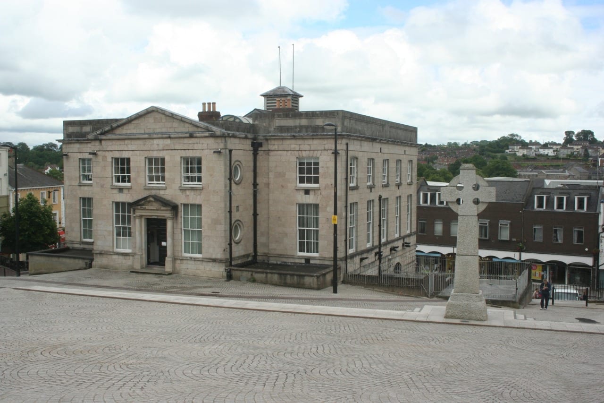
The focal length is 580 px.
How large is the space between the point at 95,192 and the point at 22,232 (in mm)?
19008

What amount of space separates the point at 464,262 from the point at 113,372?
36.6 feet

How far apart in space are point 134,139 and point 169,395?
68.2 ft

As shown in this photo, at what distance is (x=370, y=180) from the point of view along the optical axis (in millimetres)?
33156

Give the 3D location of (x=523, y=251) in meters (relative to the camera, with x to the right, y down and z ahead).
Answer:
(19.65, 4.40, 51.44)

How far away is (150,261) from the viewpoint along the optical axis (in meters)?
30.0

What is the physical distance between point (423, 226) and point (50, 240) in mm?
33891

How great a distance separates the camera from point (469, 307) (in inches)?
732

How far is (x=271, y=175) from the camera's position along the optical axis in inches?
1177

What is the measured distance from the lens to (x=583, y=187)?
5219 cm

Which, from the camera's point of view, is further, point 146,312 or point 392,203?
point 392,203

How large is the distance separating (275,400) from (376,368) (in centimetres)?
302

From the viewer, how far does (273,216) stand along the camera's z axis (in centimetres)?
2994

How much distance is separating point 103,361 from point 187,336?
3285 mm

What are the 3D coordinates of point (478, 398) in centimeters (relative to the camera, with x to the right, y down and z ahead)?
(320, 356, 1047)

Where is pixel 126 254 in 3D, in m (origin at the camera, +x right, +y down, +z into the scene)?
(-8.99, 2.71, 29.69)

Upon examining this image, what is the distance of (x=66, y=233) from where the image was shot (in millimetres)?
35812

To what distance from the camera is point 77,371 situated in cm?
1176

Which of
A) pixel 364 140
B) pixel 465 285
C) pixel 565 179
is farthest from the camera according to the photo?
pixel 565 179

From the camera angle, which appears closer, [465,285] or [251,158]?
[465,285]

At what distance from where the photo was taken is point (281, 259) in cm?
2994

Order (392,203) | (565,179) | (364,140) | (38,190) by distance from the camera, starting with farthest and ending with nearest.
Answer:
(565,179) > (38,190) > (392,203) > (364,140)

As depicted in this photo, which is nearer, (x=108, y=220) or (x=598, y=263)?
(x=108, y=220)
